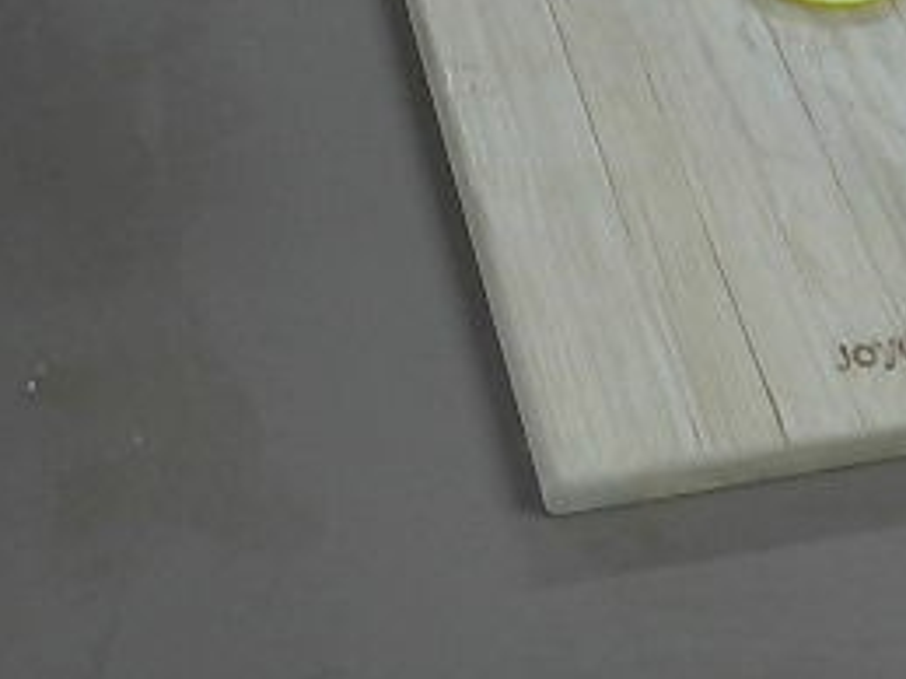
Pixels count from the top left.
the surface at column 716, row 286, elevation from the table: 17mm
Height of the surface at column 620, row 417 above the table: 17mm
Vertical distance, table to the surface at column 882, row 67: 18mm
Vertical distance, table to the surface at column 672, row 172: 17mm
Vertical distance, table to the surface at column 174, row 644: 0mm
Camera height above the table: 367mm
